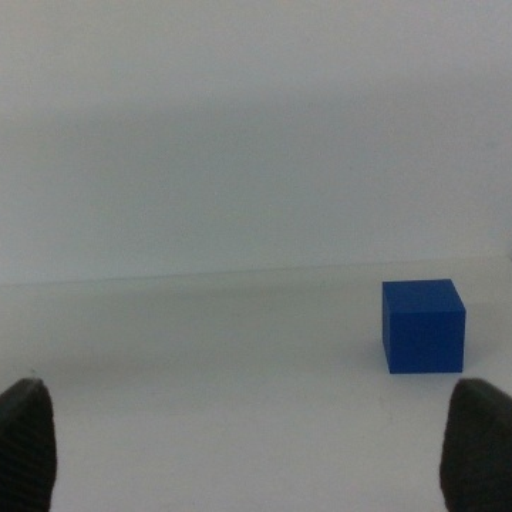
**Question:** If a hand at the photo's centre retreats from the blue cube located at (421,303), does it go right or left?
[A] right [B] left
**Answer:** B

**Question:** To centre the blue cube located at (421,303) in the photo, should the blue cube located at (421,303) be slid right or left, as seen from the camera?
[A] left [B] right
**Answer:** A

